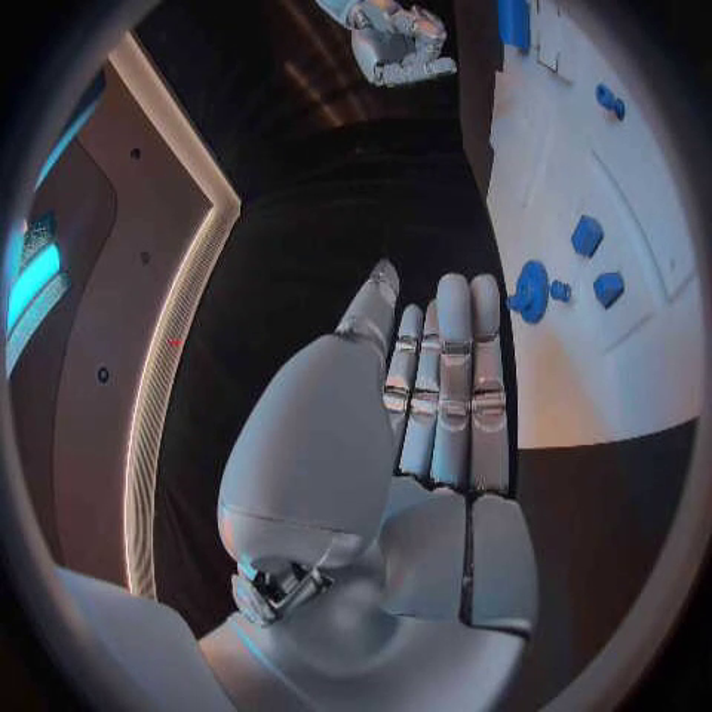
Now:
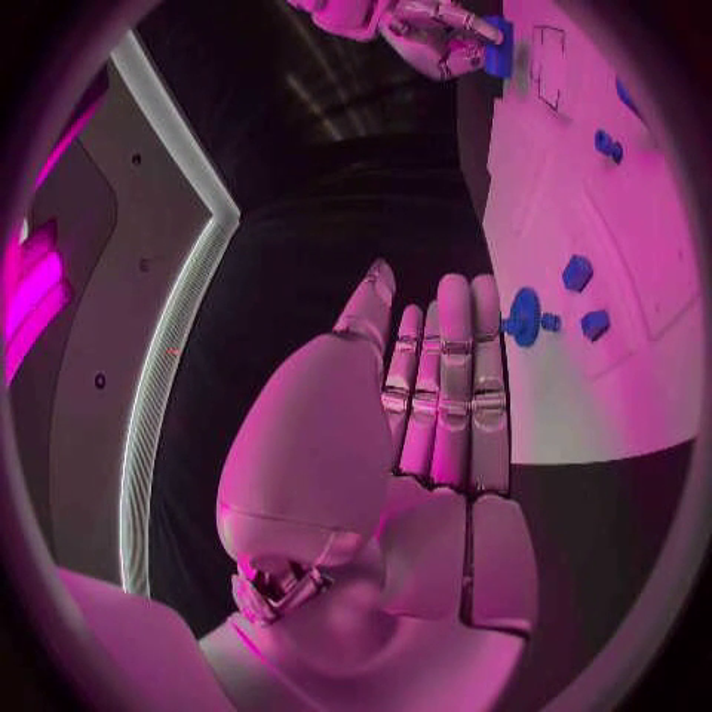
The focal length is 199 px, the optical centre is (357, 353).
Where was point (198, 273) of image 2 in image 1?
[199, 265]
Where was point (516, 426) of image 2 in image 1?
[523, 409]
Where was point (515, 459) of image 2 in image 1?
[521, 444]
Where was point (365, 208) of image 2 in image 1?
[366, 193]
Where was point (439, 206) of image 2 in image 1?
[442, 190]
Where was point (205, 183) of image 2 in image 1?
[204, 175]
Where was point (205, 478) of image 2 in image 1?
[208, 468]
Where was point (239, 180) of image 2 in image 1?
[239, 170]
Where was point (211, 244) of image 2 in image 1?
[212, 235]
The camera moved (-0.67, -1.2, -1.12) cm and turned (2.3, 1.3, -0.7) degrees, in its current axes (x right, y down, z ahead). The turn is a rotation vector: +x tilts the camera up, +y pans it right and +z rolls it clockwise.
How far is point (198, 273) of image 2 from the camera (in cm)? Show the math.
Match in image 1: (199, 265)
Lens distortion: too large to triangulate
Depth by eye ≈ 92.0 cm
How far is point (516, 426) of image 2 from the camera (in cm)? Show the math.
Match in image 1: (523, 409)
Lens distortion: too large to triangulate
Depth by eye ≈ 20.5 cm
